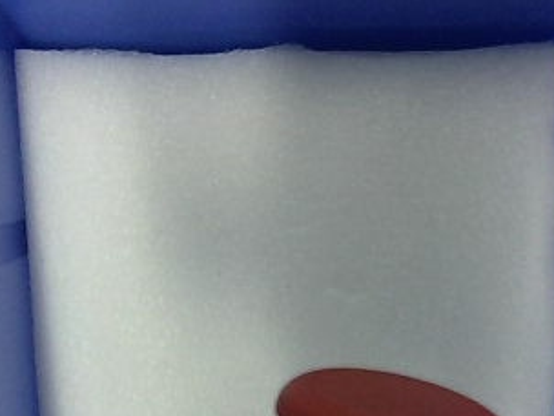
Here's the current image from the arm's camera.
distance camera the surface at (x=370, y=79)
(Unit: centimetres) ~25.7 cm
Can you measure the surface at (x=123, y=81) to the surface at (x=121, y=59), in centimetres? ~0.6 cm
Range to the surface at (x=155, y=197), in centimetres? ~26.0 cm
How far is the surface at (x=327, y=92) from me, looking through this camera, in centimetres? ~25.7 cm
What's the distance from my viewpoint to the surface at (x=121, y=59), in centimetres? ~25.7 cm
